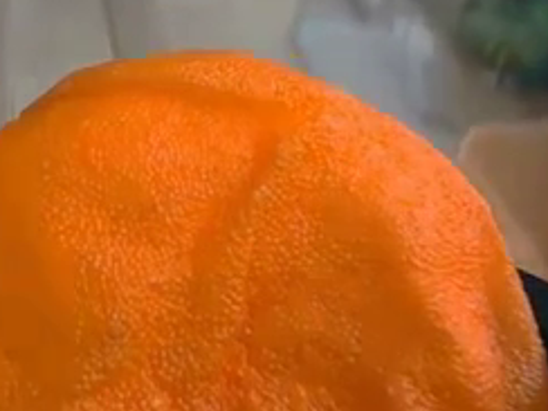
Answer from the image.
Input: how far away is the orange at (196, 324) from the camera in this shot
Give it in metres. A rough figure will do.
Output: 0.06 m
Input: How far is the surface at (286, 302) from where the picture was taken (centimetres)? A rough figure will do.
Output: 7 cm
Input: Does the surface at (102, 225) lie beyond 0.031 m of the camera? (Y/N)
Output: Y
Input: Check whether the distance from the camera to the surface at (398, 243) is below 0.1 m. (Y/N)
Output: Y
